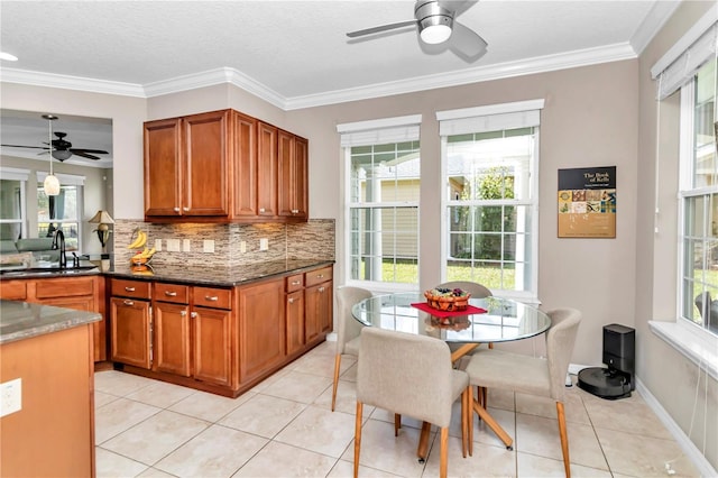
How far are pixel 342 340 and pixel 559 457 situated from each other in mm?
1501

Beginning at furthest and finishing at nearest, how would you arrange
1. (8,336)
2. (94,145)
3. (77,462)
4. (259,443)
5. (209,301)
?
(94,145) > (209,301) > (259,443) > (77,462) > (8,336)

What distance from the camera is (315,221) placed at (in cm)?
427

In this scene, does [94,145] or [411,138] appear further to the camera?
[94,145]

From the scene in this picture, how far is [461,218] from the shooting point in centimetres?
368

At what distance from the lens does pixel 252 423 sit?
251cm

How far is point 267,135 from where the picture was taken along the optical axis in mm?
3615

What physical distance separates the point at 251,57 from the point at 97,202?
23.5ft

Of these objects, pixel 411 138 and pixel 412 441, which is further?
pixel 411 138

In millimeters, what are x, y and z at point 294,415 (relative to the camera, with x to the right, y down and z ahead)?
(-453, 1240, 2611)

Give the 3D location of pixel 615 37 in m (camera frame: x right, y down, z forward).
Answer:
(1.99, -1.56, 2.88)

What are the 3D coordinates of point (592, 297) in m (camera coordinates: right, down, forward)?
(2.01, 0.51, 3.20)

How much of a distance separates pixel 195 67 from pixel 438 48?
216cm

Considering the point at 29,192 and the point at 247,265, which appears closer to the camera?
the point at 247,265

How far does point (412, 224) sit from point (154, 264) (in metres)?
2.70

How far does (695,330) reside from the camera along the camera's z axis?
7.81ft

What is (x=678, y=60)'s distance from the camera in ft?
7.66

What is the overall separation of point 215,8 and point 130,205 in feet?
7.47

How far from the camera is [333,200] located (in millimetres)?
4188

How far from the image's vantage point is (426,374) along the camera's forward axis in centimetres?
174

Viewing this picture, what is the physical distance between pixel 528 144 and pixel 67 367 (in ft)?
11.9

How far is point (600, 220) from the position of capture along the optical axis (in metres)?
3.14

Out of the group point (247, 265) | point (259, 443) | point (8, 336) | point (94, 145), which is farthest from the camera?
point (94, 145)
